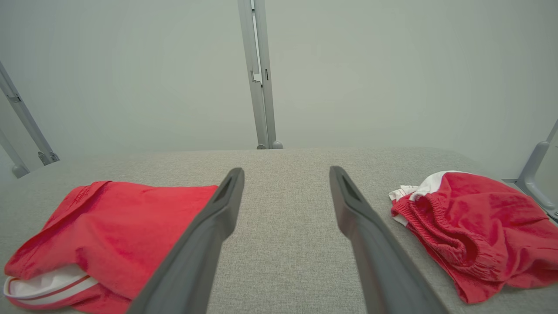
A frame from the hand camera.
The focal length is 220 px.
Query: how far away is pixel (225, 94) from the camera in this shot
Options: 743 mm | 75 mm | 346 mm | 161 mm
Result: 743 mm
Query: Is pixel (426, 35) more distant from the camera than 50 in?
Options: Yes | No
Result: No
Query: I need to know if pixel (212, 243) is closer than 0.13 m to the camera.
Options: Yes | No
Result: Yes
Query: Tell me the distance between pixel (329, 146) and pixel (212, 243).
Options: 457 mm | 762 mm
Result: 762 mm
